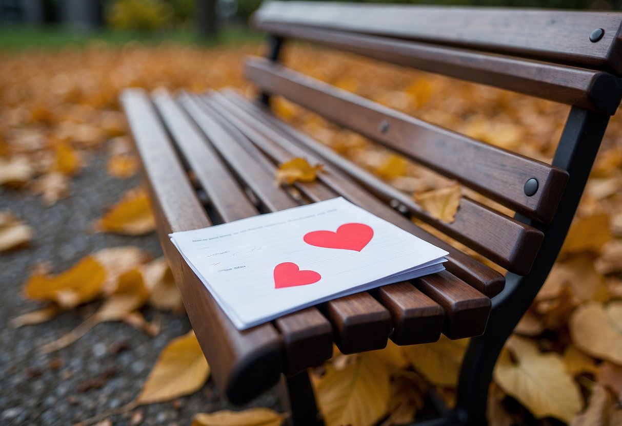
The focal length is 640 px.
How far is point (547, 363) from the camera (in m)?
0.842
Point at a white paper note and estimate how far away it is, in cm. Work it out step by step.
Pixel: (302, 259)
Endpoints: (192, 268), (446, 251)
Span in the image = √((446 − 192)² + (268 − 251)²) = 255 px
True span ≈ 27.2 cm
Distance from the camera = focal length × true span ÷ span in the image = 640 × 27.2 ÷ 255 = 68.3 cm
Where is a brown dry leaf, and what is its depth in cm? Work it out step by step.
Pixel: (68, 284)
Endpoints: (24, 294), (105, 276)
Span in the image = √((105 − 24)² + (294 − 276)²) = 83 px
True span ≈ 13.7 cm
Distance from the camera = focal length × true span ÷ span in the image = 640 × 13.7 ÷ 83 = 105.6 cm
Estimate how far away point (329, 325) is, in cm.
58.9
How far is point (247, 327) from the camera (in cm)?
58.2
